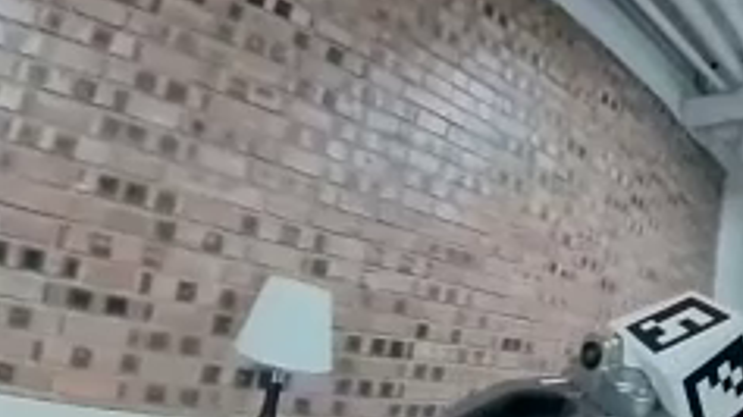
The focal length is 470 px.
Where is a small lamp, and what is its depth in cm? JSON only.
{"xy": [286, 333], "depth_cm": 93.9}
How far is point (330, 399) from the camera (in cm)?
119.1
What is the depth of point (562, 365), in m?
1.728
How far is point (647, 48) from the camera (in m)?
2.030
